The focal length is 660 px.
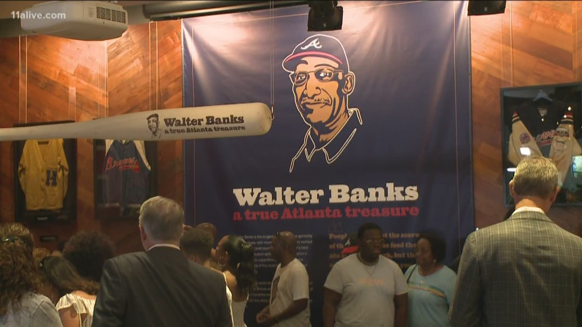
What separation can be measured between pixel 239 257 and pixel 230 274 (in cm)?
22

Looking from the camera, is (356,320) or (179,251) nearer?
(179,251)

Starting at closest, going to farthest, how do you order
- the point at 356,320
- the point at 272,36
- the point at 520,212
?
1. the point at 520,212
2. the point at 356,320
3. the point at 272,36

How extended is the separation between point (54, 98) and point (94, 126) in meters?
1.92

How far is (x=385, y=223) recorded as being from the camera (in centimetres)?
579

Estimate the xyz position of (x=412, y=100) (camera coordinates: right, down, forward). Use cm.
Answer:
(106, -55, 577)

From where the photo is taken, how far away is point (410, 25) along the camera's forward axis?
5805 millimetres

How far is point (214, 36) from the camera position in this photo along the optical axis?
6398 millimetres

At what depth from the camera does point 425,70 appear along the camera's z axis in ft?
18.8

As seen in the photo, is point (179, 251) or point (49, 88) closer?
point (179, 251)

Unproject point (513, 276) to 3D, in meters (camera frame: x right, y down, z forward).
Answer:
(0.87, 0.44, 2.59)

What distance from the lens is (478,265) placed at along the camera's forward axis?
8.62ft

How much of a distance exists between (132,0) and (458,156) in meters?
3.47

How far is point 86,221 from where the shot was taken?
6.73 metres

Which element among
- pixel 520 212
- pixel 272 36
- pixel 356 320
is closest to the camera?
pixel 520 212

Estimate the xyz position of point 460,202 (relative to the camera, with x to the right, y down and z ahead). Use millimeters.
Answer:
(1427, 328, 5559)

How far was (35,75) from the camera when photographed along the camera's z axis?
7.04 metres

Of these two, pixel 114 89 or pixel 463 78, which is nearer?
pixel 463 78

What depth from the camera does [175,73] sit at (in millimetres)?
6543

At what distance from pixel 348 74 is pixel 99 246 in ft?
10.3

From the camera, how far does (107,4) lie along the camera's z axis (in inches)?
198

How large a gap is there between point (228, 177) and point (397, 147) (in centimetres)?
163

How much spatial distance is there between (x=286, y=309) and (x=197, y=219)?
1413mm
